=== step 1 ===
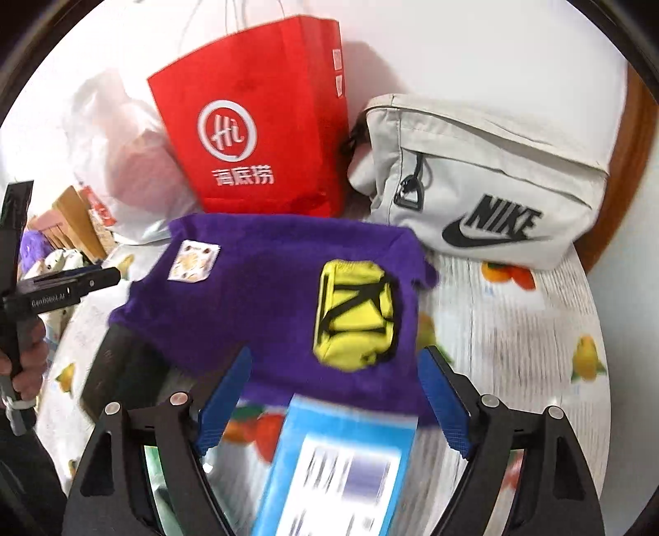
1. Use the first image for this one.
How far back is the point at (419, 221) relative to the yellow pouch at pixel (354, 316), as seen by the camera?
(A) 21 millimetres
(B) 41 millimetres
(B)
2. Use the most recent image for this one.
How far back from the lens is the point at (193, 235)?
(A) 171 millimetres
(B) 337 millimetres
(B)
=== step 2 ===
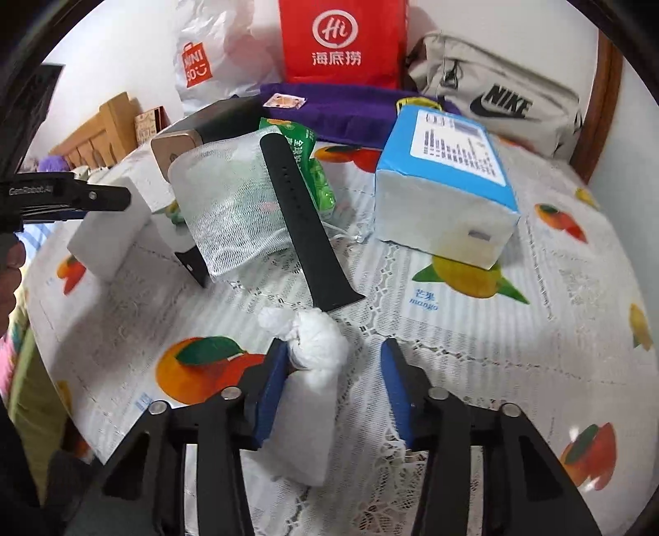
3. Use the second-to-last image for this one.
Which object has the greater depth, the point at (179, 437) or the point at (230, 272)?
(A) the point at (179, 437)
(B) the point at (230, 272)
(B)
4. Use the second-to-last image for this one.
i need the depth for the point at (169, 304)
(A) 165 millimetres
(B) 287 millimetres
(B)
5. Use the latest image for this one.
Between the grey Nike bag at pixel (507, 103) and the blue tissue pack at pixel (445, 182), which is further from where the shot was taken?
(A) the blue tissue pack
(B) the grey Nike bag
(B)
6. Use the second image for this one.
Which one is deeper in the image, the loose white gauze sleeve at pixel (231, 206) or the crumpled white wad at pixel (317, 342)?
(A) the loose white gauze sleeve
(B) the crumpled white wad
(A)
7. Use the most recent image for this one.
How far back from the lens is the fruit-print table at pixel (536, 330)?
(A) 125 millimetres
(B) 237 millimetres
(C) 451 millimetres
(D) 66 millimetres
(A)
